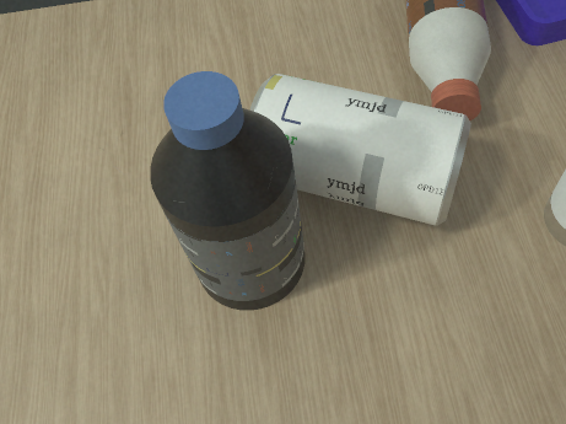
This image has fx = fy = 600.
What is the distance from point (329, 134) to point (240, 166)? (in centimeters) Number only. 9
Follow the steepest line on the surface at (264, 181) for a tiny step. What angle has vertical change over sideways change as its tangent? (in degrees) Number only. 56
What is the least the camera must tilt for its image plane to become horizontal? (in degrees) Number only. 30
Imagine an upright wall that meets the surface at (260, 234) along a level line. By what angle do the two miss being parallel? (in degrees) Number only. 0
